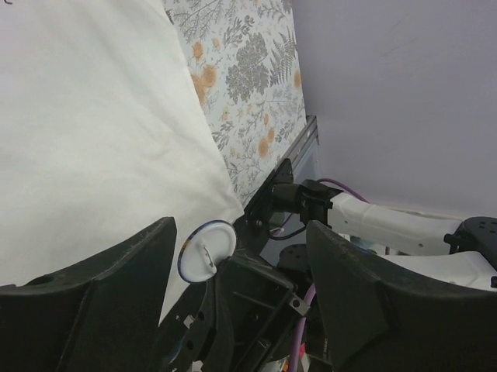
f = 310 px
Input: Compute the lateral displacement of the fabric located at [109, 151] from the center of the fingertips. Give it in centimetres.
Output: left: 14
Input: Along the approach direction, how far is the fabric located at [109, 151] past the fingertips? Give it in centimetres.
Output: 15
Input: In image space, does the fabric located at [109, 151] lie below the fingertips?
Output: no
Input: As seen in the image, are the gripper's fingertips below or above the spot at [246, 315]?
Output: above
